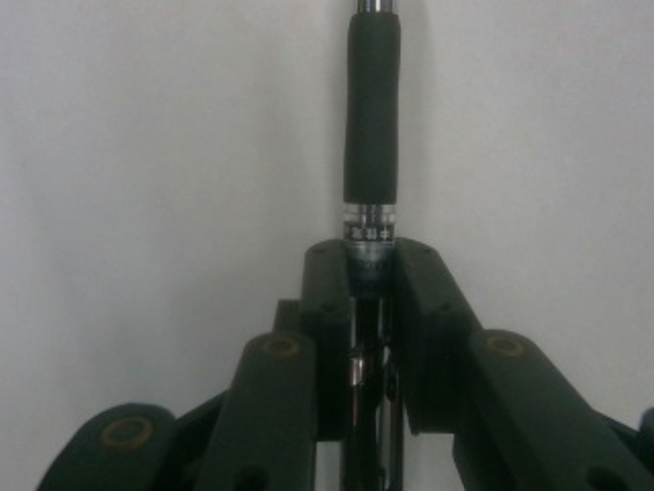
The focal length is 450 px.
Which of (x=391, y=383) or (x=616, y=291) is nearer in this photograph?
(x=391, y=383)

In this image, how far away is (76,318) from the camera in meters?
0.12

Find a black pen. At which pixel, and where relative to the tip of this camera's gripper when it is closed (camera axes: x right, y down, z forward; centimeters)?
[370, 113], offset (-0.1, -3.1, -3.2)

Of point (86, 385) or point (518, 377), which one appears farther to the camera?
point (86, 385)

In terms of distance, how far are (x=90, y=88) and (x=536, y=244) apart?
0.12 m

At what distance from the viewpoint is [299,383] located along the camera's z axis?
0.198ft

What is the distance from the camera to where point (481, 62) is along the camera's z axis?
0.11m

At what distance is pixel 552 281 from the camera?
113 millimetres

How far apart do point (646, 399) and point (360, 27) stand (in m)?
0.12

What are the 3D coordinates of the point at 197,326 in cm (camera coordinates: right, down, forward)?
(-3.4, 2.1, 11.7)

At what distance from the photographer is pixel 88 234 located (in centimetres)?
11.4

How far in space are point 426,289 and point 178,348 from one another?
0.07m

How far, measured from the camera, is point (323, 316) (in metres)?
0.07

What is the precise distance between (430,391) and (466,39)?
8.3 cm

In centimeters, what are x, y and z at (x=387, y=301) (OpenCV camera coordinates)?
(1.2, 1.1, 8.6)

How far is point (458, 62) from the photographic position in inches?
4.20

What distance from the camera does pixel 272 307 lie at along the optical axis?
11.6 cm

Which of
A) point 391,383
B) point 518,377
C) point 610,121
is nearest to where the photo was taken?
point 518,377
